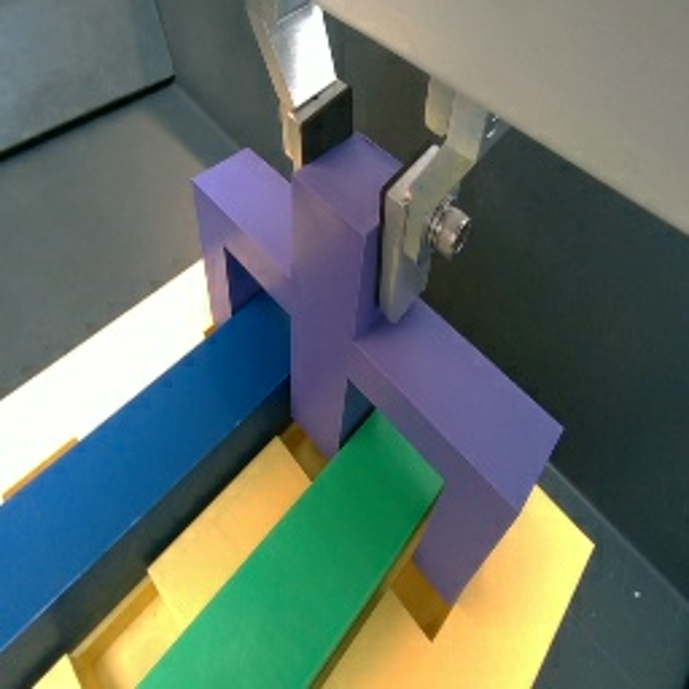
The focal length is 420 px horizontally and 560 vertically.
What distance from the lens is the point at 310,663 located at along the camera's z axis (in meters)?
0.136

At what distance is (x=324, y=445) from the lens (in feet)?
0.615

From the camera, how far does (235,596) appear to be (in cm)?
14.2

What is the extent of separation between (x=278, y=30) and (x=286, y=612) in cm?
13.6

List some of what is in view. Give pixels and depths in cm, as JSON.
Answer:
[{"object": "green bar", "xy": [313, 579], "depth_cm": 14.8}, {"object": "blue bar", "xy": [135, 485], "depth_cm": 15.6}]

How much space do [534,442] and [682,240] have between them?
0.443 ft

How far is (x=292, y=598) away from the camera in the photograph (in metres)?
0.144

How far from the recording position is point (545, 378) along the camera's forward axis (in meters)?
0.259

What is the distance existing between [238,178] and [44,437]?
0.126 metres

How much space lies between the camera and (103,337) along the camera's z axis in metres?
0.219

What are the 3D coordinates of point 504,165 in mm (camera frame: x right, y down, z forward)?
(97, -78, 242)

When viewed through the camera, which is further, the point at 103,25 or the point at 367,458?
the point at 103,25

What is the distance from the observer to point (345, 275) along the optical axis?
0.127 metres

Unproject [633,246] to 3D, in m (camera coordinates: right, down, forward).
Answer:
(0.148, -0.037, 0.208)

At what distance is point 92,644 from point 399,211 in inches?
6.73

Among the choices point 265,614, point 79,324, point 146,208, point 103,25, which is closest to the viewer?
point 265,614

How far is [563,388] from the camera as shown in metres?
0.253

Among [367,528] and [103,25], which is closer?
[367,528]
